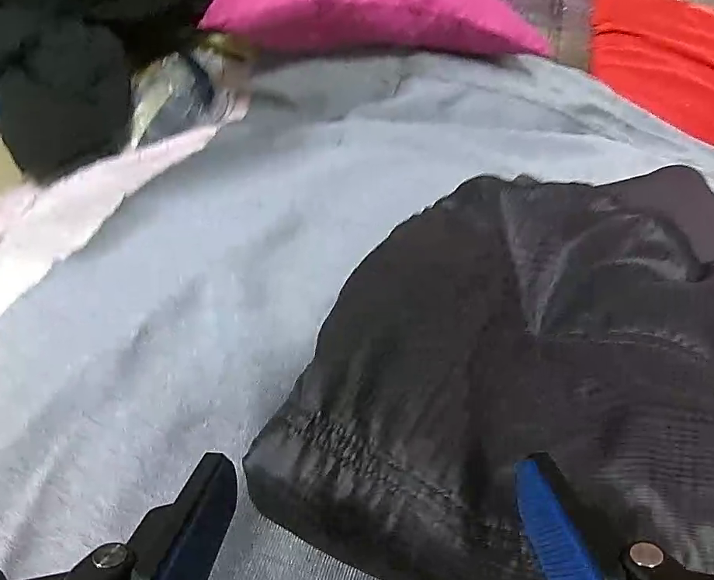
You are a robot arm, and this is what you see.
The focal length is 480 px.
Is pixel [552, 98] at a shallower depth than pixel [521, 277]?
no

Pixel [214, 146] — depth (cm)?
roughly 51.9 centimeters

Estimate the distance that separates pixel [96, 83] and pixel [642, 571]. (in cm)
roughly 57.2 centimeters

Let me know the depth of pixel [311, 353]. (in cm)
roughly 24.6 centimeters

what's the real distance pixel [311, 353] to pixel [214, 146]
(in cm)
roughly 36.6 centimeters

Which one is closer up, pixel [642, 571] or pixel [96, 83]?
pixel [642, 571]

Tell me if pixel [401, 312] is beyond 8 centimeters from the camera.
yes

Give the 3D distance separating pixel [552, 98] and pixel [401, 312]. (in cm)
roughly 48.5 centimeters

